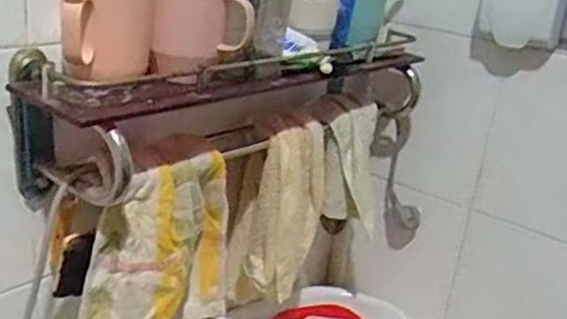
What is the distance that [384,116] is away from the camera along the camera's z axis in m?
0.95

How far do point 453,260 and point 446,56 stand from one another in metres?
0.33

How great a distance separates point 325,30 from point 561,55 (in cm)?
31.6

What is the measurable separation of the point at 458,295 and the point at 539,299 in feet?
0.45

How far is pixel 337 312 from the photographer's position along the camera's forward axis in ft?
3.58

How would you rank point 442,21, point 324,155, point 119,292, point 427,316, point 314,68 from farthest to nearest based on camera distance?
point 427,316 → point 442,21 → point 324,155 → point 314,68 → point 119,292

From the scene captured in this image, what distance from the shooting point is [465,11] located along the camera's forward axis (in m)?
0.92

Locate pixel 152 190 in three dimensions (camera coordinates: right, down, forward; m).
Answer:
(-0.128, 0.030, 0.633)

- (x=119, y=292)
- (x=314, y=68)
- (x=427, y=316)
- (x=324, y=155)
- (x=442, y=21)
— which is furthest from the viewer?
(x=427, y=316)

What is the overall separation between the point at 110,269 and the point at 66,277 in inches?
2.49

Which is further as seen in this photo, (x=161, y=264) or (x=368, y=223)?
(x=368, y=223)

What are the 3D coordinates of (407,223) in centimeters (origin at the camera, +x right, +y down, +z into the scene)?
(19.5, 10.2, 104.3)

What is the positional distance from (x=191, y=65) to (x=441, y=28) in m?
0.50

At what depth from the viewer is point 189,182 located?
669 mm

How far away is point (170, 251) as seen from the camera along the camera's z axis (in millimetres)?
650

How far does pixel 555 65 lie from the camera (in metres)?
0.89

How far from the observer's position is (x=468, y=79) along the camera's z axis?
100.2 cm

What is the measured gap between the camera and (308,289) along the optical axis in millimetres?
1088

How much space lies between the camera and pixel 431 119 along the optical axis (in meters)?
1.13

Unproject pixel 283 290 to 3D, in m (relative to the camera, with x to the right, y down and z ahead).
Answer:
(-0.001, 0.168, 0.836)

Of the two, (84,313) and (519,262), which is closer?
(84,313)

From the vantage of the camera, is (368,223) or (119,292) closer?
(119,292)

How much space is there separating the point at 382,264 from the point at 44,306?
2.173 feet
